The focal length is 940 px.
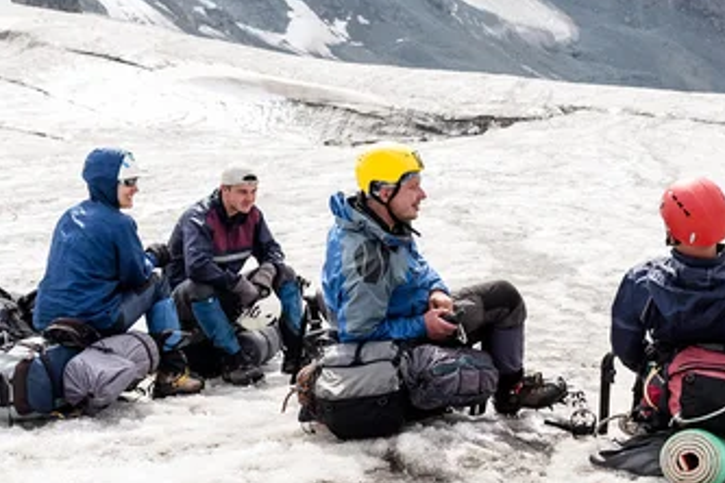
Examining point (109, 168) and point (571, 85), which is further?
point (571, 85)

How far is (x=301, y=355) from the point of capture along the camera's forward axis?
7.76 m

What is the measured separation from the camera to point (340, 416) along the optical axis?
556 cm

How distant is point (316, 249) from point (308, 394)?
685cm

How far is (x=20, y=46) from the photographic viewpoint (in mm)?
25205

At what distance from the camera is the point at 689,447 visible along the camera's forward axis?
4595 millimetres

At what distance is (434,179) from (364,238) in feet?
38.4

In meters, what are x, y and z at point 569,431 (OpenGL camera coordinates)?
(1.28, -1.17, -5.81)

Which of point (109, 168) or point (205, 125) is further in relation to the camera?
point (205, 125)

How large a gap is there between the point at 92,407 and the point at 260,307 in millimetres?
1810

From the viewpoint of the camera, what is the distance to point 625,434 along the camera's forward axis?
5.64m

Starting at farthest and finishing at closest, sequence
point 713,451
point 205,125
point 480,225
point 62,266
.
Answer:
point 205,125
point 480,225
point 62,266
point 713,451

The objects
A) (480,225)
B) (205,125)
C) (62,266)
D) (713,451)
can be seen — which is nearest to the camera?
(713,451)

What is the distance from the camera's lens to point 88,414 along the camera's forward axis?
631 cm

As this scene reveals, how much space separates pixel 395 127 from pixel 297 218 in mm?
8557

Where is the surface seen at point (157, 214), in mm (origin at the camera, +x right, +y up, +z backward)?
(-3133, 423, -14644)

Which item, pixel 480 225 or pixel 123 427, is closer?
pixel 123 427

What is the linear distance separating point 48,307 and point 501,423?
317 cm

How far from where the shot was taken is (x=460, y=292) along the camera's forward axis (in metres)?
5.93

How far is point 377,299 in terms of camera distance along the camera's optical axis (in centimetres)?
558

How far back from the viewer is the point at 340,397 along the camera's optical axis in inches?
216

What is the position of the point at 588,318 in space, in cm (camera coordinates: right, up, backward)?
(230, -79, -954)

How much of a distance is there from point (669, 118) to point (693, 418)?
18302 mm
